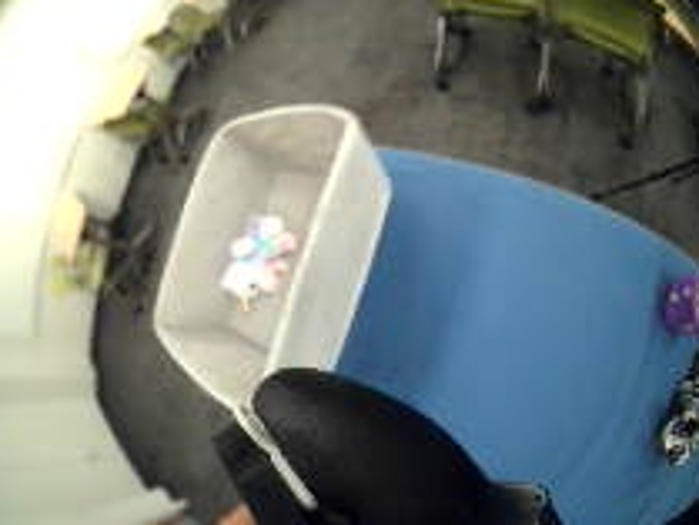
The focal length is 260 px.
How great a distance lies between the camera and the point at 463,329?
1.133 ft

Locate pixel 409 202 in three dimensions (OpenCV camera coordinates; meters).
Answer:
(0.094, -0.091, 0.396)

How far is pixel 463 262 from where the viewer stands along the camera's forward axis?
1.181 ft

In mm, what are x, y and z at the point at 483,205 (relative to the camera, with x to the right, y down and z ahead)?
(198, -78, 363)

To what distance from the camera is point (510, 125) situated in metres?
1.029

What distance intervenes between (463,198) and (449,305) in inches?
6.08

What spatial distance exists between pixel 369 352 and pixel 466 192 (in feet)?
0.896

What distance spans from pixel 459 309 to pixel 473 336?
0.041 metres

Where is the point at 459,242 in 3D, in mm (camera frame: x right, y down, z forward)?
(158, -26, 366)

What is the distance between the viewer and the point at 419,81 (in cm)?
118.3

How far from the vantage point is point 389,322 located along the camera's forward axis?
37.5 cm

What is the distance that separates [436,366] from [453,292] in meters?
0.102

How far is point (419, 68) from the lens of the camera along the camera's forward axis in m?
1.194

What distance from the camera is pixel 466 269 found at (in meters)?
0.357

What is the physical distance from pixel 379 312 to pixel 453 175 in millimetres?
234

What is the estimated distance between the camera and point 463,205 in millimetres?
372

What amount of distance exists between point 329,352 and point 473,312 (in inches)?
7.80

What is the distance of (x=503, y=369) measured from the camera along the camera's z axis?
0.320 meters
